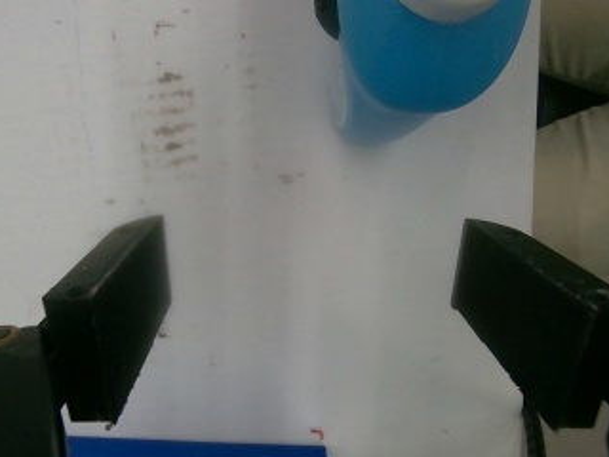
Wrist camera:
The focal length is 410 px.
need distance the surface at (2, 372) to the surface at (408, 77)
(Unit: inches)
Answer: I'd say 4.6 inches.
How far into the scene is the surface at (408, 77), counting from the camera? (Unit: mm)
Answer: It's 120 millimeters away.
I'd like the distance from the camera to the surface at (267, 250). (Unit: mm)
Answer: Around 288 millimeters.
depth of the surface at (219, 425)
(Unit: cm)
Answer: Maybe 30.7 centimeters.
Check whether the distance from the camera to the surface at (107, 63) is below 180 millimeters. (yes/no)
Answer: no
